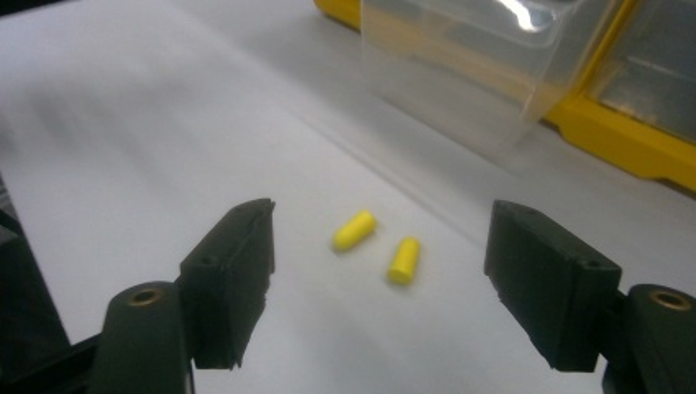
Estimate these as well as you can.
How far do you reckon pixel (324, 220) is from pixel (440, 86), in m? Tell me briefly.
It comes to 0.104 m.
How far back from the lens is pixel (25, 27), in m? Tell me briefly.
Roughly 0.356 m from the viewpoint.
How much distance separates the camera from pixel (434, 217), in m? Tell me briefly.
It's roughly 0.202 m from the lens.
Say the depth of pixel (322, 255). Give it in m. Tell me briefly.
Approximately 0.189 m.
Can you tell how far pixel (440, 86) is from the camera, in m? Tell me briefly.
The camera is 0.210 m from pixel (440, 86).
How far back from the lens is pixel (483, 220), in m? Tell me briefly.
It's 0.200 m away.
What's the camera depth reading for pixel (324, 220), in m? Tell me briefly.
Its depth is about 0.202 m.
